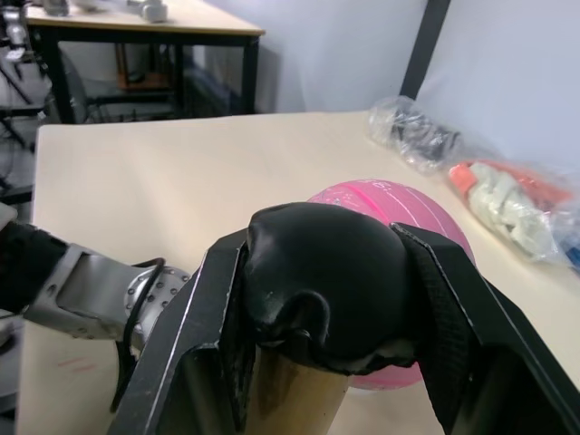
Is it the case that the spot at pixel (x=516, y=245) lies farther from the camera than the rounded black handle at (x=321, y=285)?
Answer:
Yes
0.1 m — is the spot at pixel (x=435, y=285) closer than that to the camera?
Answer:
Yes
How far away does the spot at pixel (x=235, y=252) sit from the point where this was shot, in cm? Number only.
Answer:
7.5
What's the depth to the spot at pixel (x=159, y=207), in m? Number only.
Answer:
0.515
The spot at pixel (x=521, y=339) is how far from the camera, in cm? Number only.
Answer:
5.9
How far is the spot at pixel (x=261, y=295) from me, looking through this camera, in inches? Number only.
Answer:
2.6
